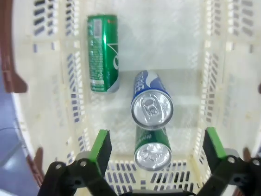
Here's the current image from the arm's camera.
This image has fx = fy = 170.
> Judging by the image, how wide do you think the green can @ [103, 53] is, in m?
Roughly 0.048 metres.
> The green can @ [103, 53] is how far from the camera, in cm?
Depth: 25.3 centimetres.
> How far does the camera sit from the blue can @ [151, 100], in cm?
Estimated at 19.1 centimetres.
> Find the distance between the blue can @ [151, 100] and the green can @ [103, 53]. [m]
Looks like 0.117 metres.
